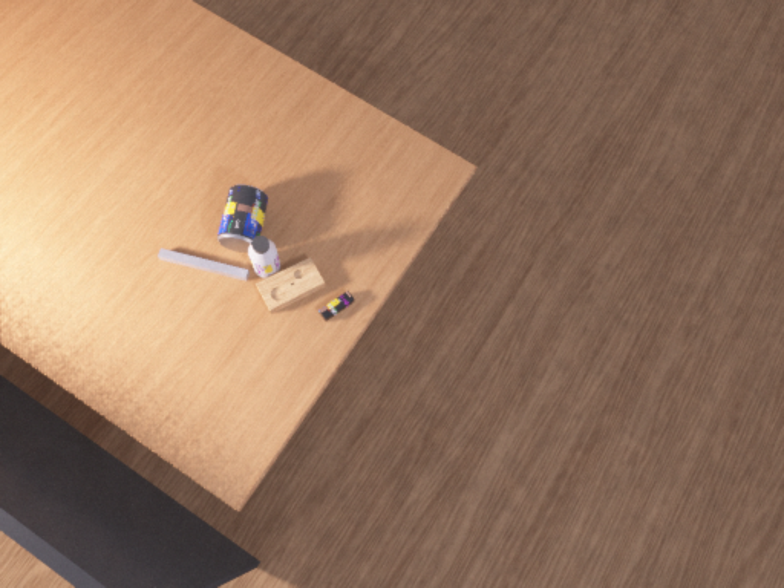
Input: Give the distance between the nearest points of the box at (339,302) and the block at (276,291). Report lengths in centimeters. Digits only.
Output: 3.6
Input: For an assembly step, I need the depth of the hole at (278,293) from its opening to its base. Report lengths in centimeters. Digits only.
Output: 0.4
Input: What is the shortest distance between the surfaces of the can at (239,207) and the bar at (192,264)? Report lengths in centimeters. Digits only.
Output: 3.1
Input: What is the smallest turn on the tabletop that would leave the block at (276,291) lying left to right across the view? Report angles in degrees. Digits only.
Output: 30
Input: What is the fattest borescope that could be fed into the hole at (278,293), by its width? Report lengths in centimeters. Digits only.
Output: 2.7
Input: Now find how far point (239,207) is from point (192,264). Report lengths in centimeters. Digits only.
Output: 13.8
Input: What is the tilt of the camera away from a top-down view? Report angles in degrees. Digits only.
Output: 20
